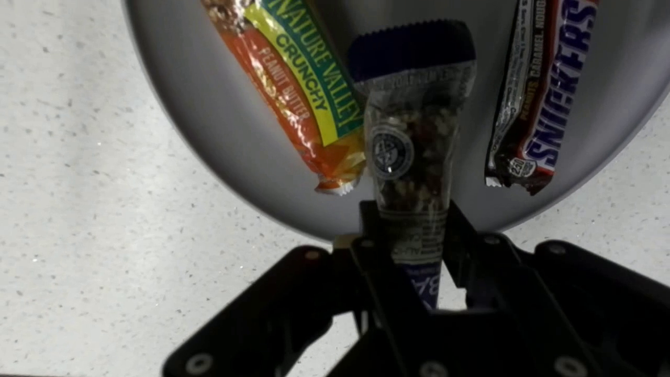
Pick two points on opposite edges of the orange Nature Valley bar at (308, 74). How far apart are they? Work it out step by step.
Physical size ≈ 3.7 cm
Edges: (266, 102), (336, 57)
Apparent size = √((336 − 266)² + (102 − 57)²) = 83 px
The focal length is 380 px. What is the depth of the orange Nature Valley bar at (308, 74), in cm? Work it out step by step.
Depth = focal length × physical size ÷ apparent size = 380 × 3.7 ÷ 83 = 16.9 cm
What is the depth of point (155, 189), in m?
0.213
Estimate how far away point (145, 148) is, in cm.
20.1
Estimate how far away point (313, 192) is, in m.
0.214
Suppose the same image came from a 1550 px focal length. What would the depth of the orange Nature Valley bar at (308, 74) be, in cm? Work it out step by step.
Depth = focal length × physical size ÷ apparent size = 1550 × 3.7 ÷ 83 = 69.1 cm
